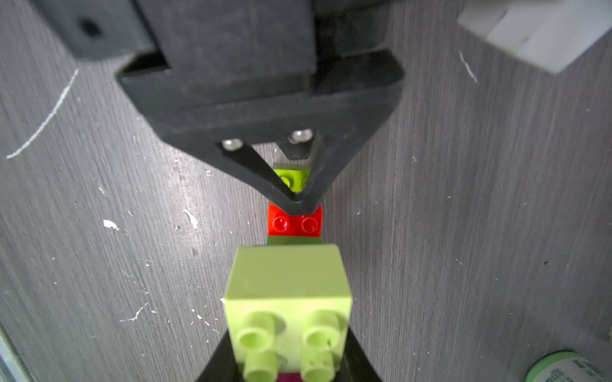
In this image, is the yellow-green arm brick at (287, 297) over 3.6 in away from the camera?
(A) Yes
(B) No
B
Judging by depth only, is the point at (81, 66) nearer to the viewer than the point at (363, 331)?
(A) No
(B) Yes
B
Could you estimate how far the point at (420, 184) is from the camera?
(A) 52 in
(B) 6 in
(C) 13 in
(D) 26 in
B
Estimate the distance from the camera to the point at (224, 191).
(A) 4 in
(B) 3 in
(C) 9 in
(D) 6 in
D
Find the distance between the point at (338, 227) and the camera.
(A) 3 in
(B) 7 in
B
Guess how far the point at (357, 184) is from the lens.
(A) 6 in
(B) 3 in
A
How far from the point at (420, 184) is the yellow-green arm brick at (287, 297)?
(A) 6 in
(B) 12 in
(C) 3 in
(D) 1 in
A
How far back from the lens is the point at (438, 161)?
(A) 3 in
(B) 6 in
B
